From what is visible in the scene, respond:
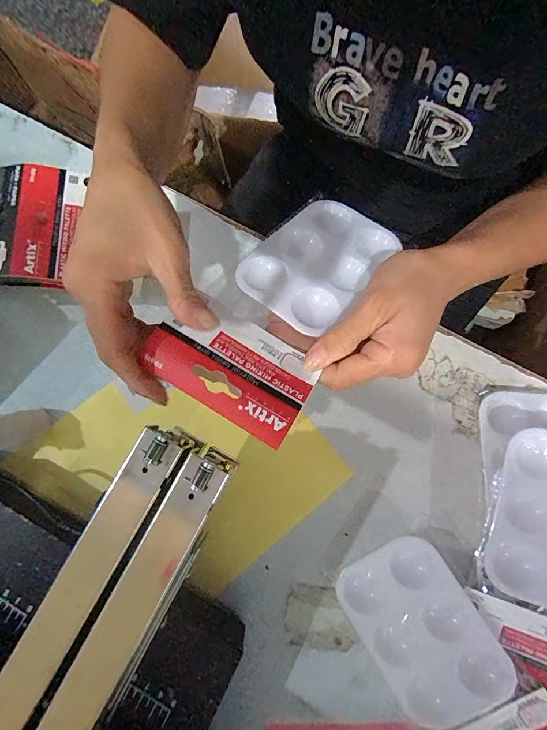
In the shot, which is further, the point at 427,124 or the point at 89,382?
the point at 89,382

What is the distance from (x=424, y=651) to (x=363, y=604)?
0.049 meters

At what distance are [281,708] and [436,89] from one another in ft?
1.458

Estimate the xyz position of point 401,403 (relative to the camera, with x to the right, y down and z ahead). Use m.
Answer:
(0.116, 0.034, 0.304)

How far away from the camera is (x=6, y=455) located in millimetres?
266

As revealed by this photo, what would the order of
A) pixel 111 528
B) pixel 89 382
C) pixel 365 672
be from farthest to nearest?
1. pixel 89 382
2. pixel 365 672
3. pixel 111 528

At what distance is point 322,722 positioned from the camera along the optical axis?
0.253 m

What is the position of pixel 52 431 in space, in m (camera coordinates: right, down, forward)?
(-0.194, 0.058, 0.293)

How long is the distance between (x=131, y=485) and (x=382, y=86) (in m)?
0.297

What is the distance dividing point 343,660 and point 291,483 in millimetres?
133

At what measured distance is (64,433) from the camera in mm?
295

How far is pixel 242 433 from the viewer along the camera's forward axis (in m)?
0.296

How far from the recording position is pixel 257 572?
27.3 cm

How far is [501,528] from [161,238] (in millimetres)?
308

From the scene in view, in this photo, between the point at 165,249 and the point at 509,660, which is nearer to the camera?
the point at 165,249

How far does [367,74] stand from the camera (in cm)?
22.1

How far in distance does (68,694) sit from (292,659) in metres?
0.162

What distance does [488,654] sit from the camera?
0.238 m

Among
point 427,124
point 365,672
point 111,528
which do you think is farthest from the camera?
point 365,672

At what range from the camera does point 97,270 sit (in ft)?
0.565

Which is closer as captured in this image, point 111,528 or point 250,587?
point 111,528

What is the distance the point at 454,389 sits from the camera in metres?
0.308

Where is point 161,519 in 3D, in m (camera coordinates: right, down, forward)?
(-0.060, 0.082, 0.179)
